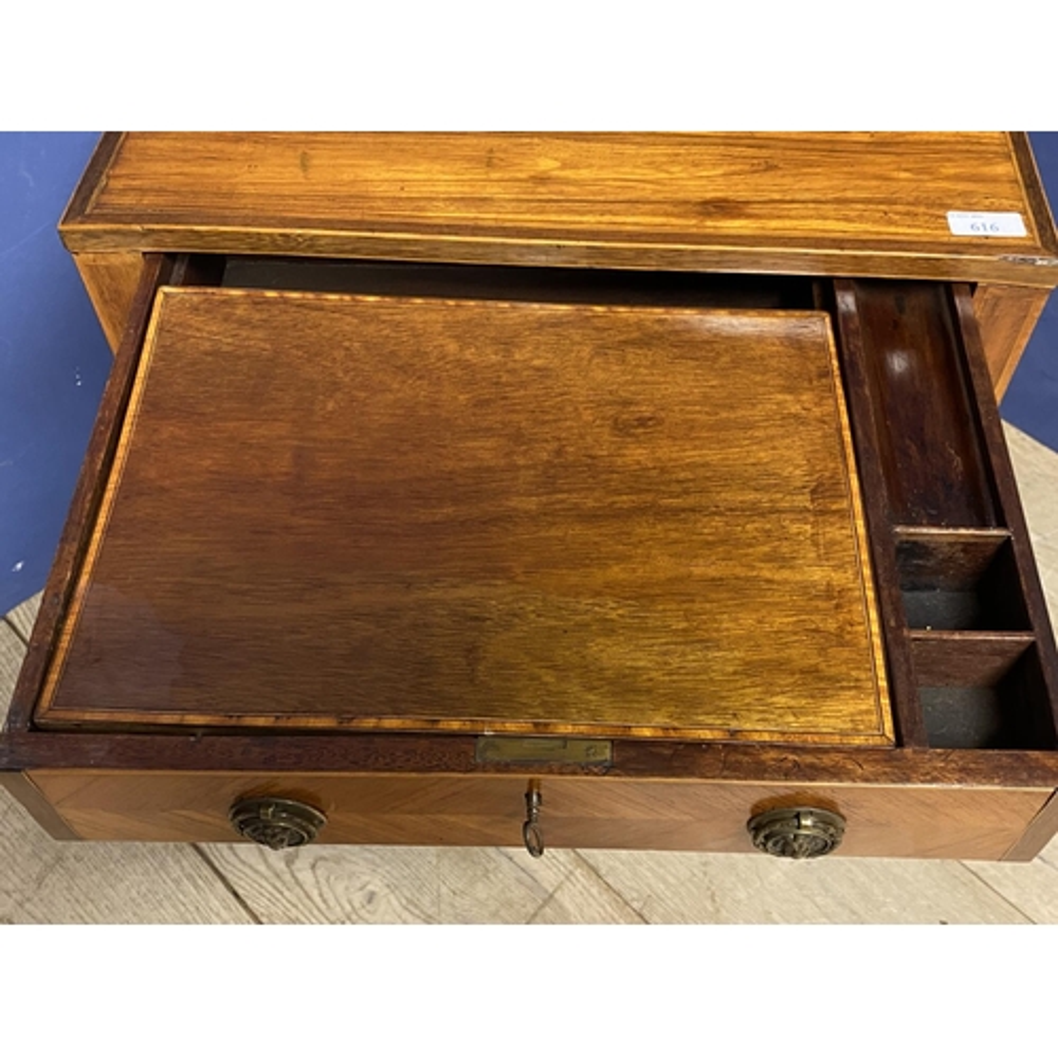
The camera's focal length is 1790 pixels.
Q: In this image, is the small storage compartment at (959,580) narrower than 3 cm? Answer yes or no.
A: No.
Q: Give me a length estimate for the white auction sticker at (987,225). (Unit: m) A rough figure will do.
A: 0.04
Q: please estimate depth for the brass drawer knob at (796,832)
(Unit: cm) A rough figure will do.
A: 91
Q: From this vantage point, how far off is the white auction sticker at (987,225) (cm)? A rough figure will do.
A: 107
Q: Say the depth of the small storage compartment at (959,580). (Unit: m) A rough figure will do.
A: 1.01
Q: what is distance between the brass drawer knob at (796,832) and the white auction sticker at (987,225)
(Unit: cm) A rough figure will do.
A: 39
